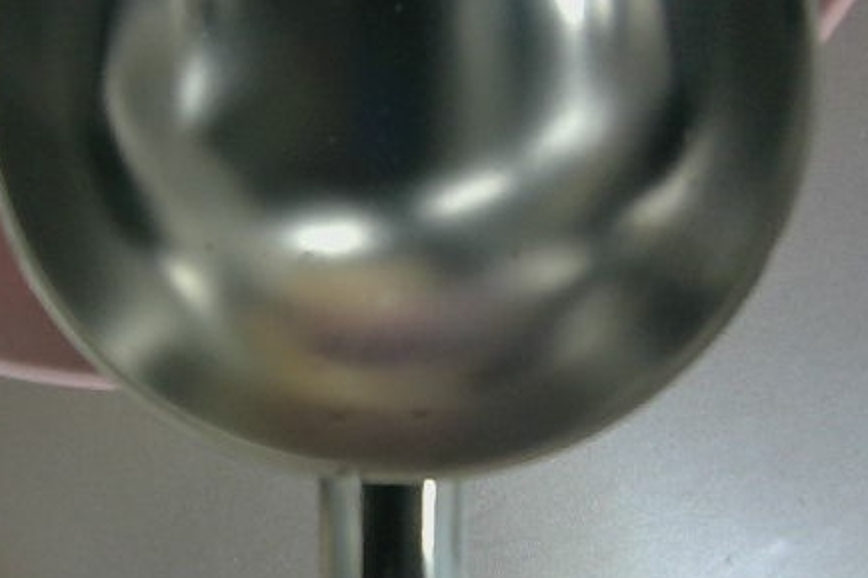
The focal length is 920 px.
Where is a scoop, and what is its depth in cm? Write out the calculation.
Pixel: (397, 115)
Endpoints: (21, 254), (769, 254)
Apparent size = 769 - 21 = 748 px
Real size ~ 10.0 cm
Distance from the camera = focal length * real size / apparent size = 920 * 10.0 / 748 = 12.3 cm
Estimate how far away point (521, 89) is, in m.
0.124
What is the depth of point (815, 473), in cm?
35.3
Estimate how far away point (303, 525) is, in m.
0.329
